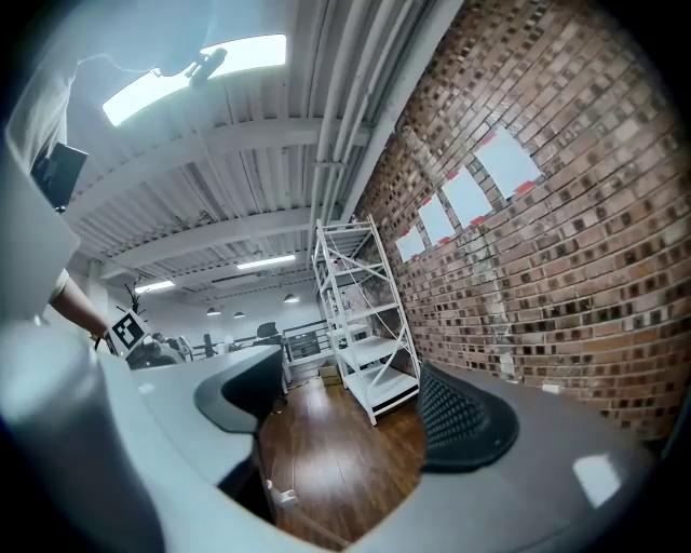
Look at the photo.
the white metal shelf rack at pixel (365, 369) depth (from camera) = 206.9cm.
